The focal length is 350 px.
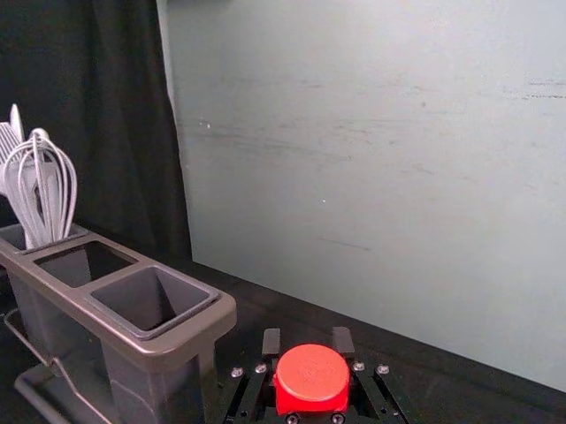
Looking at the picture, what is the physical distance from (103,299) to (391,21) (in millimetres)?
607

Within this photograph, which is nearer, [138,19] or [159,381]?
[159,381]

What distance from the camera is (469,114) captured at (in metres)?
0.567

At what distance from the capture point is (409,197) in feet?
2.162

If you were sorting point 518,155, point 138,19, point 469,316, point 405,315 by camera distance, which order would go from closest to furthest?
1. point 518,155
2. point 469,316
3. point 405,315
4. point 138,19

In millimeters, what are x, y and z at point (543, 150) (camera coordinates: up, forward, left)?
(96, 529, -400)

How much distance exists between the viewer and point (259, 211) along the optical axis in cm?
86.2

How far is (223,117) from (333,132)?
0.943 ft

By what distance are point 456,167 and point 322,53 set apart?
325 millimetres

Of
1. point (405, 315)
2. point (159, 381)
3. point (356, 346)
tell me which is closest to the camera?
point (159, 381)

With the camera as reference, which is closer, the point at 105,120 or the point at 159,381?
the point at 159,381

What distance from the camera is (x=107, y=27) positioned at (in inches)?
30.44

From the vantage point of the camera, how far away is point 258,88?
0.759 m

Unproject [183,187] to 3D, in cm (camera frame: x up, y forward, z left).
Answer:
(6.9, 95.3, 27.0)

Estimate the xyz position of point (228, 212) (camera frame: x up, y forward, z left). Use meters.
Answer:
(0.001, 0.917, 0.141)

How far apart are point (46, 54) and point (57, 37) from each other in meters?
0.042

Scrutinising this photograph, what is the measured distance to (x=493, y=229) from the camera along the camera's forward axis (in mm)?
599

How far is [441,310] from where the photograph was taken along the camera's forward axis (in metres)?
0.691

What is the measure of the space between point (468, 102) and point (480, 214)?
0.191 metres

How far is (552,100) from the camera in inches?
19.94

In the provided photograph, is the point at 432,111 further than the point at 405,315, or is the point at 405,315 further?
the point at 405,315

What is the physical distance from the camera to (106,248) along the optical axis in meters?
0.269

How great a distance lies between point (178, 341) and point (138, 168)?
82.8cm
